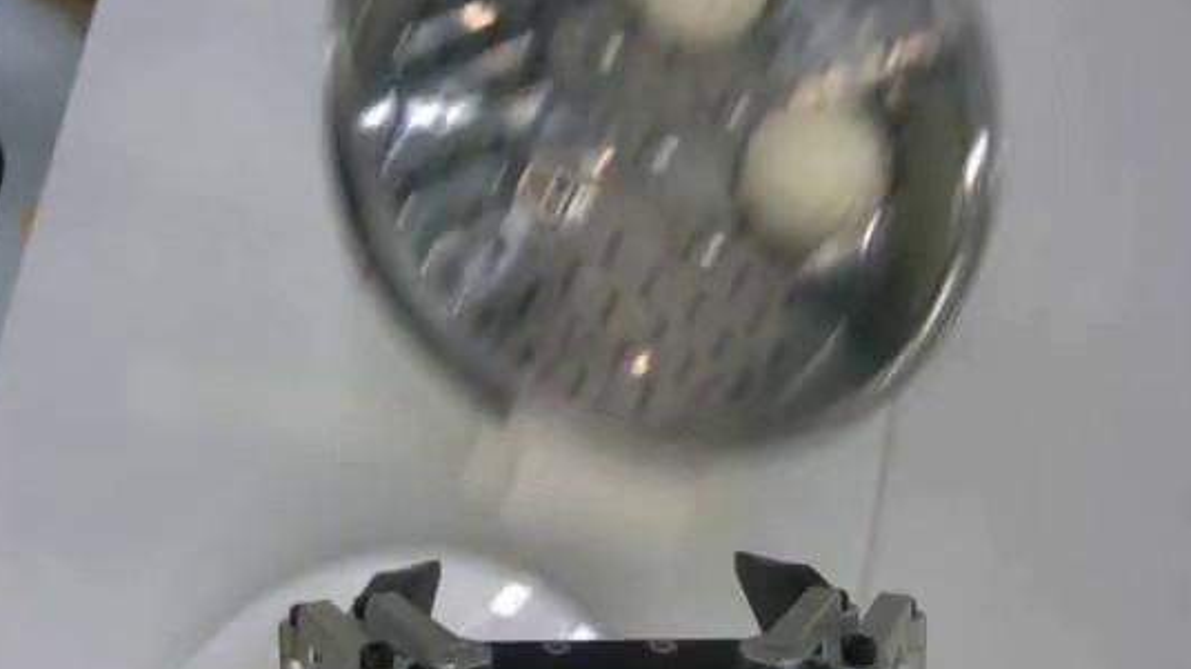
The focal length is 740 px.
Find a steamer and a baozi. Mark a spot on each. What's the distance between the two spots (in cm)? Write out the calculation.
Steamer: at (509, 294), depth ≈ 33.3 cm
Baozi: at (812, 174), depth ≈ 35.2 cm
Gap across the image ≈ 15.7 cm
Depth gap = 35.2 - 33.3 = 1.9 cm
Distance = sqrt(gap across the image^2 + depth gap^2) = sqrt(15.7^2 + 1.9^2) = 15.8 cm
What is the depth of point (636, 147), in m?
0.355
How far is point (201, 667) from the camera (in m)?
0.414
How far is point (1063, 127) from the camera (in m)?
0.618
